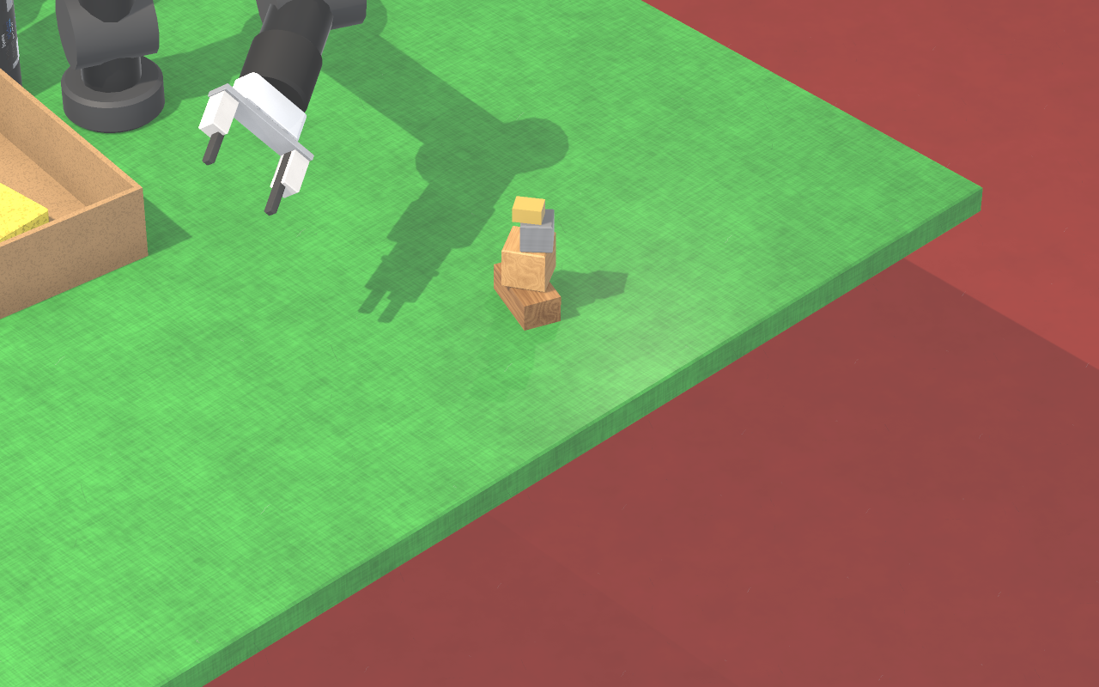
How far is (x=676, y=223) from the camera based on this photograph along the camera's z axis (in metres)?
3.24

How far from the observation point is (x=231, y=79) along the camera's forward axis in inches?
134.90

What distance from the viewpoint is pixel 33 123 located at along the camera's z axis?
3278 millimetres

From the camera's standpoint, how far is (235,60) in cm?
345.3

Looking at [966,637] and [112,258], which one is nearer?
[112,258]

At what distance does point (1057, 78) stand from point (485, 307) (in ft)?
6.32

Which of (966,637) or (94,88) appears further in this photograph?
(966,637)

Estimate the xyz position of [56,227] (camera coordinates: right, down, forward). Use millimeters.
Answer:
(-433, -102, 3111)

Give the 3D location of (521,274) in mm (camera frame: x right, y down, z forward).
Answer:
(-24, -60, 3106)

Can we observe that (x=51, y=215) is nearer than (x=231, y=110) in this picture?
No

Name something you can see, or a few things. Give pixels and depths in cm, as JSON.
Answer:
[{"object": "block", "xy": [538, 234], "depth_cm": 308.0}]

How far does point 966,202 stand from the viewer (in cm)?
328.2

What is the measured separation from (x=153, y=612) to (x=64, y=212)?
1.826ft

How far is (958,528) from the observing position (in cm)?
412.8

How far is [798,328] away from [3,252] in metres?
1.56

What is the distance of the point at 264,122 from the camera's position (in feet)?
9.84

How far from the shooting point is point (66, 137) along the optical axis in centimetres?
323.0

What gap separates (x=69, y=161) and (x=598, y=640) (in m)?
1.01
